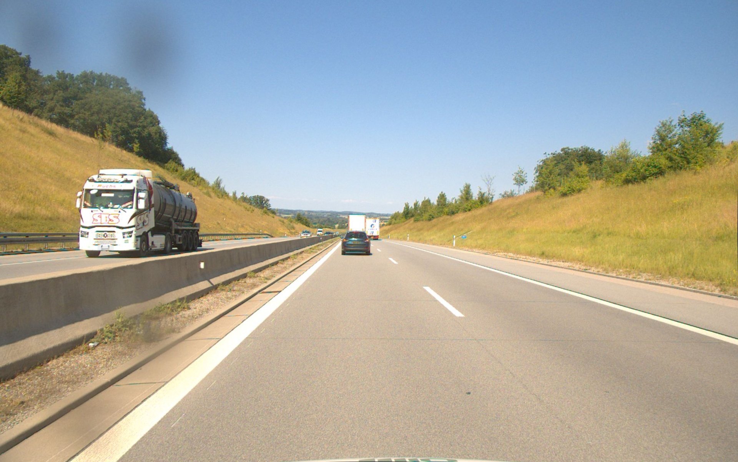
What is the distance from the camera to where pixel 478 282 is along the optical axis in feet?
61.8

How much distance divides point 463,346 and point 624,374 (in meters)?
2.13

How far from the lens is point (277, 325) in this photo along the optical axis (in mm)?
9979

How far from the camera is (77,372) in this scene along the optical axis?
21.2 feet

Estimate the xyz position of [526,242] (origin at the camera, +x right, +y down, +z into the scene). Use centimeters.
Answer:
(1083, 104, 4457)

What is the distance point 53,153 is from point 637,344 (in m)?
75.1

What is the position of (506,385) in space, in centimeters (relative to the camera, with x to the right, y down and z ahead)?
(132, 152, 624)

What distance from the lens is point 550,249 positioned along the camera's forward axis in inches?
1436

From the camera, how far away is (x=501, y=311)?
1200 centimetres

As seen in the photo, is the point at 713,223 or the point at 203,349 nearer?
the point at 203,349

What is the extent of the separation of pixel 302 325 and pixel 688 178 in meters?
31.9

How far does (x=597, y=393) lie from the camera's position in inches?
239

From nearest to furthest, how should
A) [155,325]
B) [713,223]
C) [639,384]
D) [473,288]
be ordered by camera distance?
[639,384] < [155,325] < [473,288] < [713,223]

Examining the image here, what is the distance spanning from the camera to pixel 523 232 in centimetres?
5053

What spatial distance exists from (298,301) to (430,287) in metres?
4.66

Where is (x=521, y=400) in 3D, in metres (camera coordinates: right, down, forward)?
(1.32, 1.49, 5.59)

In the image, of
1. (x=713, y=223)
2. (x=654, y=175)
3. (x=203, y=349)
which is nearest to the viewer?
(x=203, y=349)

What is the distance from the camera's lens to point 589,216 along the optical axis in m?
39.7

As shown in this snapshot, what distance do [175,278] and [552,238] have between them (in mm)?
33398

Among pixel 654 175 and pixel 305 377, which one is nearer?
pixel 305 377

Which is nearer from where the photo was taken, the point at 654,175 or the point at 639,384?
the point at 639,384

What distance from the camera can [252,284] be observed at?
16.8m

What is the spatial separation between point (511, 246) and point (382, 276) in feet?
86.1
